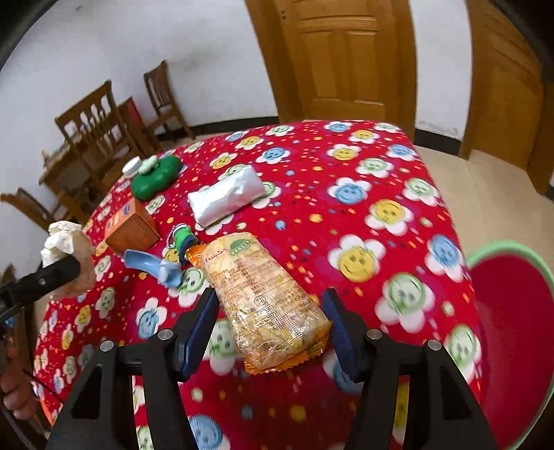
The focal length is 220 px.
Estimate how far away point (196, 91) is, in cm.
147.8
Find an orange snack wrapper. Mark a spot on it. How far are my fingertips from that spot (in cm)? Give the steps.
Where the fingertips would meet: pixel (274, 295), depth: about 12.9 cm
Orange snack wrapper: pixel (263, 297), depth: about 10.4 cm
Ahead = object depth - fingertip depth = 10.4 - 12.9 = -2.5 cm
Right of the fingertips: about -0.6 cm
Down from the fingertips: about -0.6 cm
Straight-line distance = sqrt(ahead^2 + right^2 + down^2) = sqrt((-2.5)^2 + (-0.6)^2 + (-0.6)^2) = 2.6 cm
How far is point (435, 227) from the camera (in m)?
0.137
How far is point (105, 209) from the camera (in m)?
0.316
